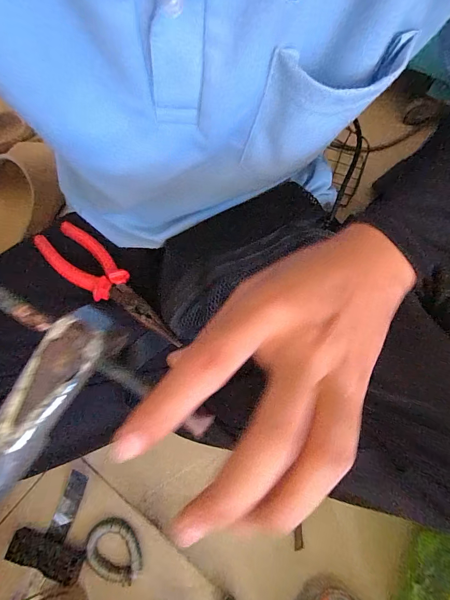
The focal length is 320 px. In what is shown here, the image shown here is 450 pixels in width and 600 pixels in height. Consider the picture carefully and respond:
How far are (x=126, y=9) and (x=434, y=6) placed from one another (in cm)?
15.6

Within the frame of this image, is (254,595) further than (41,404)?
Yes

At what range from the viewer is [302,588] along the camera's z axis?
0.401 metres

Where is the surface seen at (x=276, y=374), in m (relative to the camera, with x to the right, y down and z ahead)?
(0.021, 0.031, 0.134)

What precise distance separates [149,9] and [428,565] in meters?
0.545

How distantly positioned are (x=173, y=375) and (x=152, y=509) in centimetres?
40.4

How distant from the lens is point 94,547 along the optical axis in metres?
0.398

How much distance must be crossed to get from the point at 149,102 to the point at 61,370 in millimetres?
172

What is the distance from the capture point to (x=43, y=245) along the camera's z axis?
1.142 feet

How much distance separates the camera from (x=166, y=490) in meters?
0.437

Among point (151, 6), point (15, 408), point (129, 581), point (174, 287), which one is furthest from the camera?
point (129, 581)

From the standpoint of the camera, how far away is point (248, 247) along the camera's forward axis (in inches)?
12.35

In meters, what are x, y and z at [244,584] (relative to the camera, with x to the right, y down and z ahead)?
(0.025, 0.361, 0.407)

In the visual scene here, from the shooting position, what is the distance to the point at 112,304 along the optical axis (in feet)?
1.100

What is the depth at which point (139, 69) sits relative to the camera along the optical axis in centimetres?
18.8

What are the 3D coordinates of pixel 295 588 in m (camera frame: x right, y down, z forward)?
(0.089, 0.362, 0.403)

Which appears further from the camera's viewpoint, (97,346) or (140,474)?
(140,474)

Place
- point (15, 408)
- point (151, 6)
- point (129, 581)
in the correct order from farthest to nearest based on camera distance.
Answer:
point (129, 581), point (151, 6), point (15, 408)

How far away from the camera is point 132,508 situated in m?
0.424

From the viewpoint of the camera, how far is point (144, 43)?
175 mm

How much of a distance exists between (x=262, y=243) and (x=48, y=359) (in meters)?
0.222

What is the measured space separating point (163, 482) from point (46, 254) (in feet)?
1.087

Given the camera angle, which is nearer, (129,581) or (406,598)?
(406,598)
